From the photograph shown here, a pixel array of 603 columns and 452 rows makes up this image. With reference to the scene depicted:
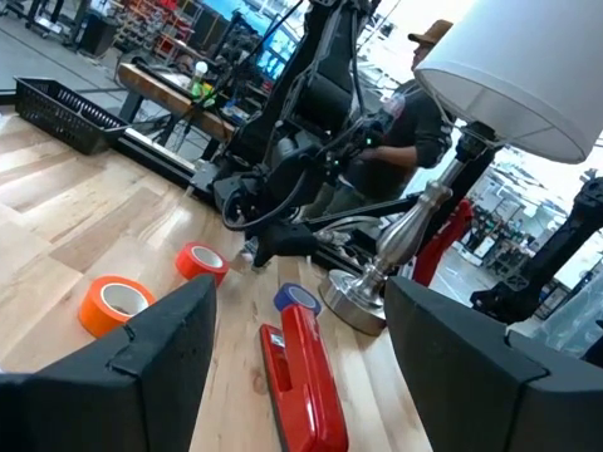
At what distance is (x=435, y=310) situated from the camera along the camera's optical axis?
8.5 centimetres

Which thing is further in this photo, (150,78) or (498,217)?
(498,217)

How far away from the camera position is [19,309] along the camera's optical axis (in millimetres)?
297

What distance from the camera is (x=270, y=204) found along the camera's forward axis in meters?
0.51

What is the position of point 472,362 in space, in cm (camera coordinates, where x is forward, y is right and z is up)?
(7.1, 2.9, -2.3)

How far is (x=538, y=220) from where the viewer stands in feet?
14.41

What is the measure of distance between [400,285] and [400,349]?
0.050 ft

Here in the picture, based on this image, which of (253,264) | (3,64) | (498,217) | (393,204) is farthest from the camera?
(498,217)

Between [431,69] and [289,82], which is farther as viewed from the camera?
[289,82]

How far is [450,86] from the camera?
1.991 feet

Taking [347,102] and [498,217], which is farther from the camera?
[498,217]

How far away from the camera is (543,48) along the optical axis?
0.47 meters

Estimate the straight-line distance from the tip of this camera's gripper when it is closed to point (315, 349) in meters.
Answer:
0.31

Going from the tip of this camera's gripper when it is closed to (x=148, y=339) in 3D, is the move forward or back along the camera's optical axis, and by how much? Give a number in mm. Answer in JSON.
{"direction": "back", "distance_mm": 43}

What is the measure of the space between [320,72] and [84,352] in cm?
49.5

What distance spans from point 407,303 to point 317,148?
376 mm

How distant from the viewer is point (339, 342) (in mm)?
580

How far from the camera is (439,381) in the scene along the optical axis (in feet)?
0.27

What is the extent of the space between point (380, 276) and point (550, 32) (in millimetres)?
393

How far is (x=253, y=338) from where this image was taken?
0.46 m

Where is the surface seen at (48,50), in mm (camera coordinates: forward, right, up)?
(3794, -2501, 1735)

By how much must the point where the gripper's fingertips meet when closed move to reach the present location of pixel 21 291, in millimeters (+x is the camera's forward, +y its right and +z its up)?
(204, -231, -34)

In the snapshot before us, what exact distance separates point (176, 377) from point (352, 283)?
0.64 m

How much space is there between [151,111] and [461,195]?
1633 mm

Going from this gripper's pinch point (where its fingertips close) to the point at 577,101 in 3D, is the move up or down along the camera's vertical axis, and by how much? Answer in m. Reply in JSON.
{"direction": "up", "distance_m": 0.155}

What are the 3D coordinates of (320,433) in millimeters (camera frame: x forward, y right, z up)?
(325, 15, -166)

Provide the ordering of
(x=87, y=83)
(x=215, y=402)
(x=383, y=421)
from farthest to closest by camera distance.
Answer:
(x=87, y=83), (x=383, y=421), (x=215, y=402)
